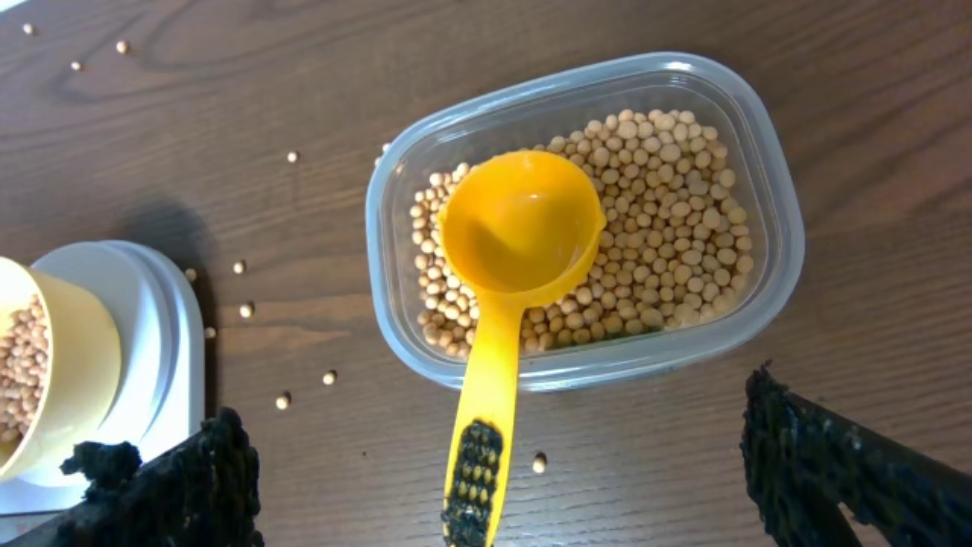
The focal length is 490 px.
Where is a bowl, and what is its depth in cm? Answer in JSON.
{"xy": [82, 333], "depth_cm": 24.9}
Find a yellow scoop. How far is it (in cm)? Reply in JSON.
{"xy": [521, 219], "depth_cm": 21.4}
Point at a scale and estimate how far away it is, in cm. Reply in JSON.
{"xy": [123, 271], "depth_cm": 28.7}
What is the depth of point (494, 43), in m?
0.29
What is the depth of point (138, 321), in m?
0.28
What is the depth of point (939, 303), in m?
0.21
